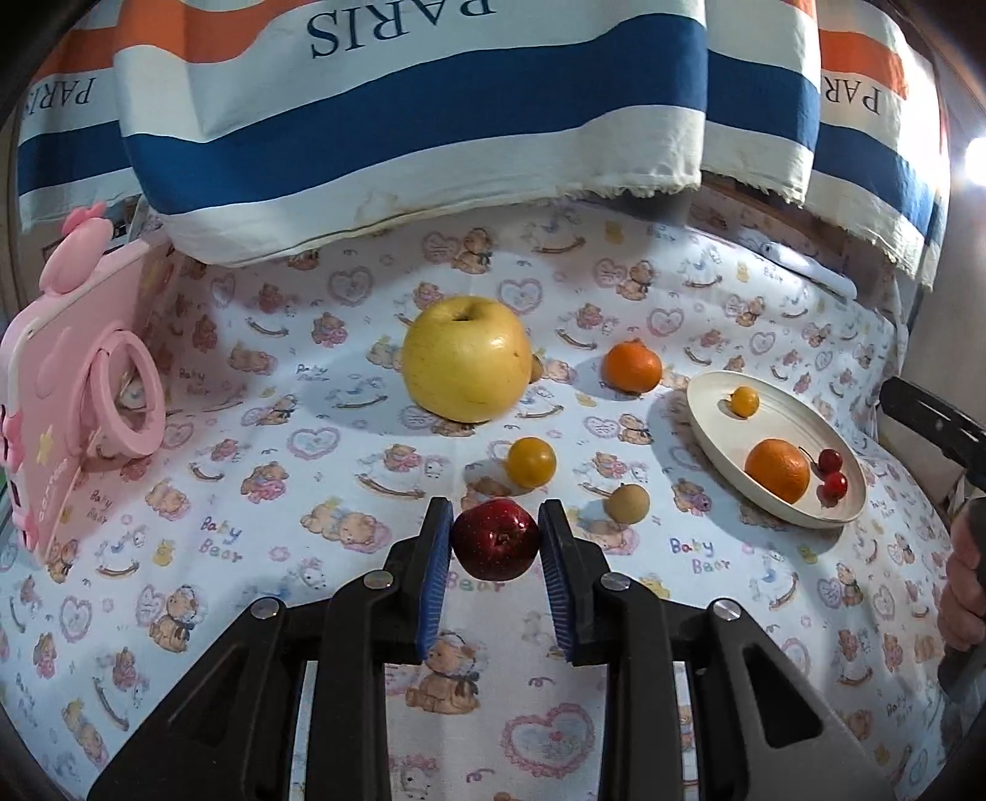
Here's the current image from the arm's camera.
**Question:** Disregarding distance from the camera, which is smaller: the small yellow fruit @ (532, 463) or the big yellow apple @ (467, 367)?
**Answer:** small yellow fruit

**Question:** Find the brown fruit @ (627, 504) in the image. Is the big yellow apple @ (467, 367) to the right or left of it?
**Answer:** left

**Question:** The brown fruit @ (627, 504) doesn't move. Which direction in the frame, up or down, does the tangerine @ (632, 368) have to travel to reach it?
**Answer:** down

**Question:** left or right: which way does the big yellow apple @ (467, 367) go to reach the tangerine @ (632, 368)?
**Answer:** right

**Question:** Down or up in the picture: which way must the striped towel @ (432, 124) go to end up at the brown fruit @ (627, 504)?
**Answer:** down

